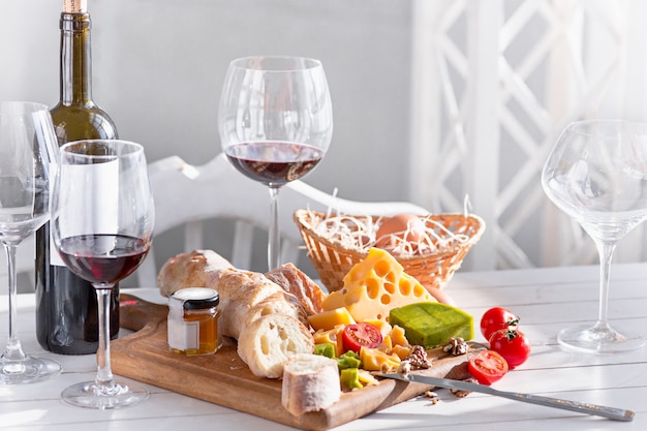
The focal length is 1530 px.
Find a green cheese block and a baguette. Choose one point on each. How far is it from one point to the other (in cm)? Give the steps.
Green cheese block: at (432, 322), depth ≈ 135.6 cm
Baguette: at (273, 343), depth ≈ 126.2 cm
Gap in the image plane ≈ 13.8 cm
Depth gap = 135.6 − 126.2 = 9.4 cm
Straight-line distance = √(gap in the image plane² + depth gap²) = √(13.8² + 9.4²) = 16.7 cm
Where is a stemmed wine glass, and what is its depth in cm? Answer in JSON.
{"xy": [102, 241], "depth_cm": 118.5}
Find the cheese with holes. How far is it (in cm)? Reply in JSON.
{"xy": [376, 288], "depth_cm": 138.3}
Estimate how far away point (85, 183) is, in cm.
117.4
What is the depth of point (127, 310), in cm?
143.7
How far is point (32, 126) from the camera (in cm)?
125.3
